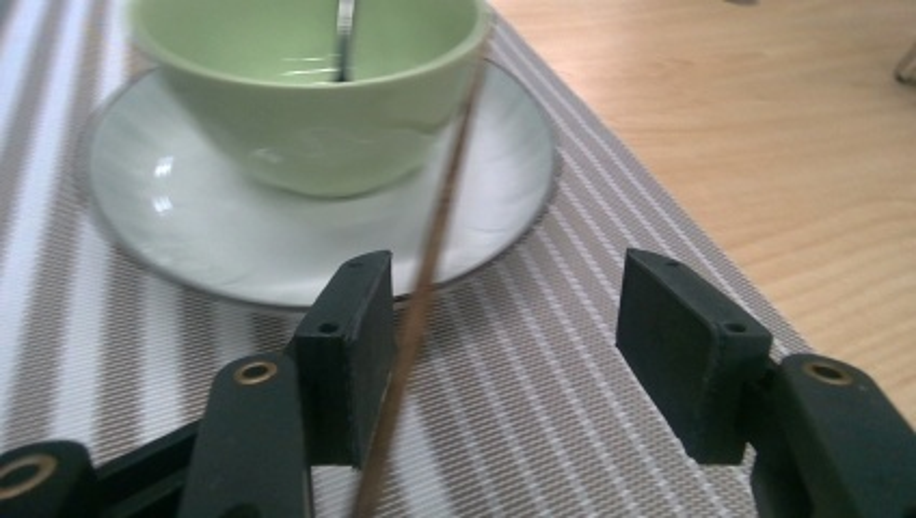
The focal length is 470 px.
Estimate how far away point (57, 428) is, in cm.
13.4
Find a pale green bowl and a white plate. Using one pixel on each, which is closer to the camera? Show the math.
Pale green bowl: pixel (325, 137), depth ≈ 14.6 cm
White plate: pixel (249, 242), depth ≈ 17.6 cm
Compare the depths: 14.6 < 17.6
Closer to the camera: pale green bowl
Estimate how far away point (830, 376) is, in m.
0.064
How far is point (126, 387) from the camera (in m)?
0.143
